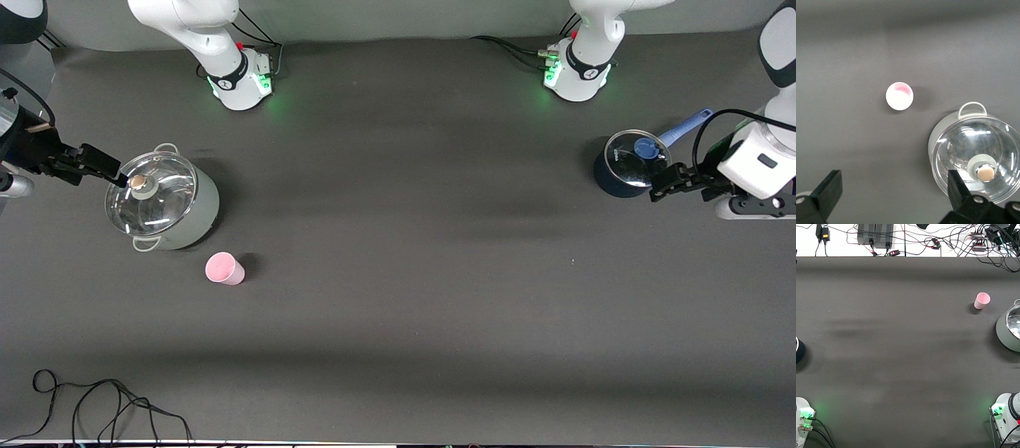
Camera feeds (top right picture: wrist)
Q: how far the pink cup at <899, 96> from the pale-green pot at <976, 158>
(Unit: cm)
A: 26.5 centimetres
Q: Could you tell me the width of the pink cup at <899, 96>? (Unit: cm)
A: 8.0 centimetres
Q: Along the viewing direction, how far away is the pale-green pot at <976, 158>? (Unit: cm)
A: 42.7 centimetres
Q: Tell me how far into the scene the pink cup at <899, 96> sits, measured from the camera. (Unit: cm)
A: 53.5 centimetres
